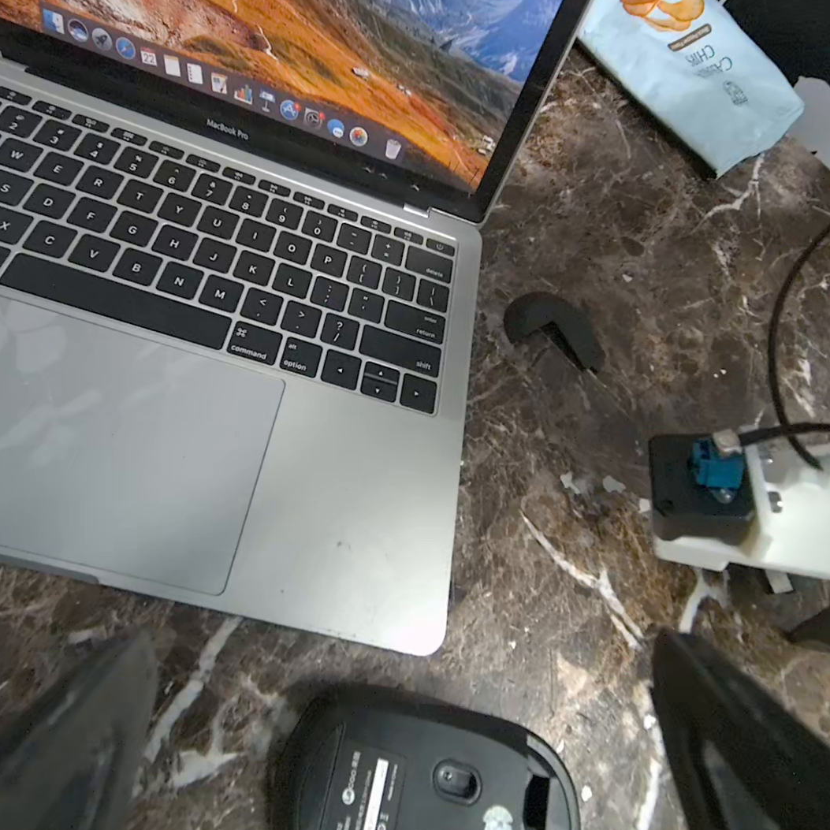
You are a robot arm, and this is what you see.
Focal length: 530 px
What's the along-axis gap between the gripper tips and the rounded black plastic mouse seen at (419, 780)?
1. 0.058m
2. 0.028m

2

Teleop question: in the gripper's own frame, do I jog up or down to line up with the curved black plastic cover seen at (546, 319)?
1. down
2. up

1

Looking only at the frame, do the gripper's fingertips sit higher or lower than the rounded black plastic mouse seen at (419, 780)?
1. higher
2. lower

1

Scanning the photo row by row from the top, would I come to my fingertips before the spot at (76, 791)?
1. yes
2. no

1

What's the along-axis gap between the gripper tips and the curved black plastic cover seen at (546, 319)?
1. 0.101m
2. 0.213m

2

